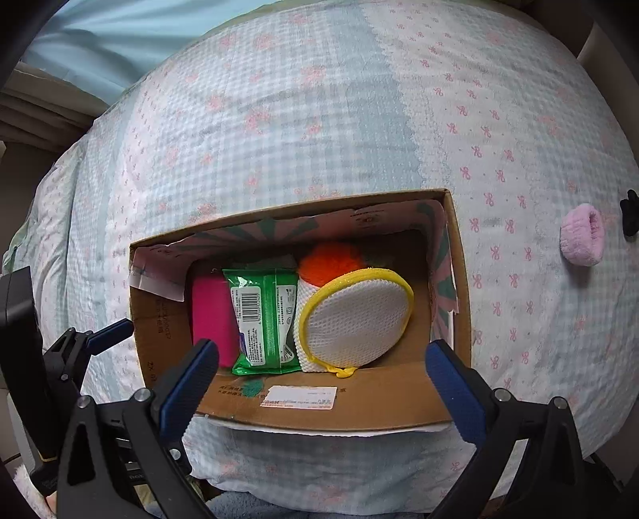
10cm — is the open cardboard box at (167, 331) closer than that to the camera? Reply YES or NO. NO.
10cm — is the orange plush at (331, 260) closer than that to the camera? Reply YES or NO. NO.
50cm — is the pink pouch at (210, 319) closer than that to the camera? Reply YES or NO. YES.
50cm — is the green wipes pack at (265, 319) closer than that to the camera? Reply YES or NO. YES.
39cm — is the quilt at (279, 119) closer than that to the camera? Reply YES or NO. YES.
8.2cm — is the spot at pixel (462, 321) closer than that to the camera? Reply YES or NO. NO.
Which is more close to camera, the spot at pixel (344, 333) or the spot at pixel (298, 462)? The spot at pixel (344, 333).
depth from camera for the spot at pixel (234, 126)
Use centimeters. ~30.1cm.
